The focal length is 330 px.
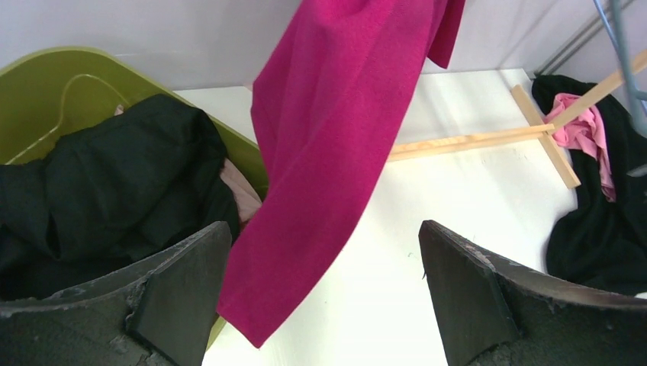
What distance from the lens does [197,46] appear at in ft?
1.794

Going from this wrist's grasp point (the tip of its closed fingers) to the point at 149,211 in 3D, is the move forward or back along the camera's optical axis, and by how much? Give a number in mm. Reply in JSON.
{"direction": "forward", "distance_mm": 169}

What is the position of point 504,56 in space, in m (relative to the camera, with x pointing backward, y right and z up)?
(-0.792, 0.426, 0.311)

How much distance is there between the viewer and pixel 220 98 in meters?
0.629

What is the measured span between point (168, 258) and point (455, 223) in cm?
58.8

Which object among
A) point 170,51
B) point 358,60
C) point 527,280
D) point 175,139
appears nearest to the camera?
point 527,280

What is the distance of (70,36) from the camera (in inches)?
18.66

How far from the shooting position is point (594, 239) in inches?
25.03

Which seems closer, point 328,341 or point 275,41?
point 328,341

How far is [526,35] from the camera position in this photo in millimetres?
743

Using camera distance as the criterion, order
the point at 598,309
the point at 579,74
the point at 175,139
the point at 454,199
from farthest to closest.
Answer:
1. the point at 579,74
2. the point at 454,199
3. the point at 175,139
4. the point at 598,309

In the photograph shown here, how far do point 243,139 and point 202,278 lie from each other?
0.313 m

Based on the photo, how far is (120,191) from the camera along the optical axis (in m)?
0.307

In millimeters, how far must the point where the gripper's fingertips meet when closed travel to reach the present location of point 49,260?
264

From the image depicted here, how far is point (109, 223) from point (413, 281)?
1.449ft

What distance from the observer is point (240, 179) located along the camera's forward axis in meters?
0.440

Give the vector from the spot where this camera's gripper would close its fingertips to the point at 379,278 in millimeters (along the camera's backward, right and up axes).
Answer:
(-387, 85, -135)

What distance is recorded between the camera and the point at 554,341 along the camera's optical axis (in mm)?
61

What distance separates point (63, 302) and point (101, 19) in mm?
548

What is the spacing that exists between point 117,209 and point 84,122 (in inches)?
11.63

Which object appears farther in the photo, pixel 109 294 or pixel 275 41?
pixel 275 41

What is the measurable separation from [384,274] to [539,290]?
1.609 ft

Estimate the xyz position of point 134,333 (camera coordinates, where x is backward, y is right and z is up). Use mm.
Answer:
(-75, -44, -34)

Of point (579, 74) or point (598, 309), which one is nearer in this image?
point (598, 309)

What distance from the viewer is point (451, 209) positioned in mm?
621

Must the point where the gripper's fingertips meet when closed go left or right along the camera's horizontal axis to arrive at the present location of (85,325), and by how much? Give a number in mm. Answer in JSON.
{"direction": "left", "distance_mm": 43}

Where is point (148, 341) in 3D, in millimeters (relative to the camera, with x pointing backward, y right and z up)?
(-80, -44, -39)
